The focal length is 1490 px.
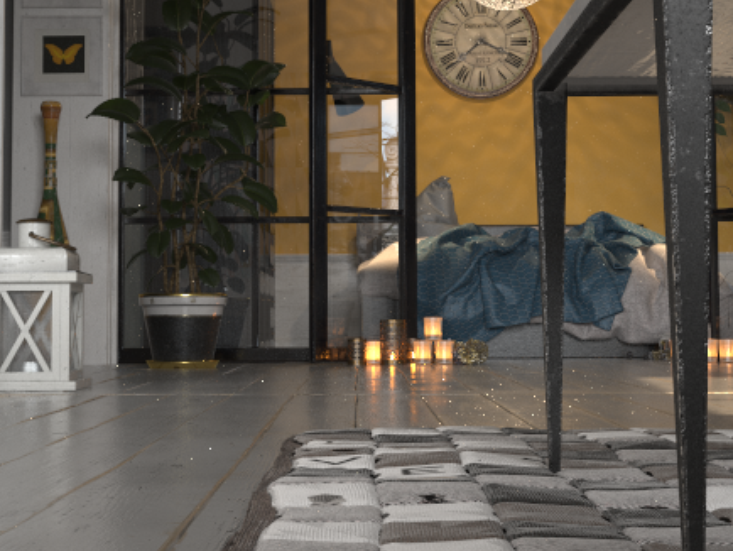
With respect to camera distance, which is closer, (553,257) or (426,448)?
(553,257)

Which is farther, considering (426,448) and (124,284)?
(124,284)

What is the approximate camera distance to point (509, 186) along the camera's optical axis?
30.7 ft

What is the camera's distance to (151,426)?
107 inches

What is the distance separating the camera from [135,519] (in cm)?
143

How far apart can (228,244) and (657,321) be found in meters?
2.11

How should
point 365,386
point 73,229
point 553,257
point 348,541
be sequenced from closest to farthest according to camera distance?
point 348,541 < point 553,257 < point 365,386 < point 73,229

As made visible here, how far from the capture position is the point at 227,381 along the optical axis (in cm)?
458

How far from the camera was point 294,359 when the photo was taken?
6.67 m

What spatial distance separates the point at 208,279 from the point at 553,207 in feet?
14.4

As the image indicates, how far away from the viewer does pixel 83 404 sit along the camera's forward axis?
11.3 feet

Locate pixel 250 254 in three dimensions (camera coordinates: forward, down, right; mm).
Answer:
(6686, -96, -518)

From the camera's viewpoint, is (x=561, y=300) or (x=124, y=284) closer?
(x=561, y=300)

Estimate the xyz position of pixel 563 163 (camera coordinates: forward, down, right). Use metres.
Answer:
(1.68, -0.13, 0.22)

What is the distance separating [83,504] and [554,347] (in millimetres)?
544

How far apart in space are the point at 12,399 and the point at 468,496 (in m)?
2.43

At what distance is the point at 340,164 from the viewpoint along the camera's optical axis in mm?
6360

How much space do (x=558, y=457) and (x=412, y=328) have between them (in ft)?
16.3

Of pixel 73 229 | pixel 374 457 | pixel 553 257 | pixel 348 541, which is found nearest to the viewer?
pixel 348 541

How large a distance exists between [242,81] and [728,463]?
470cm

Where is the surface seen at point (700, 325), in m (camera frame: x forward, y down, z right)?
(0.99, 0.03, 0.22)

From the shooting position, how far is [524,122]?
9.38 metres

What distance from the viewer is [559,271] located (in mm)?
1683
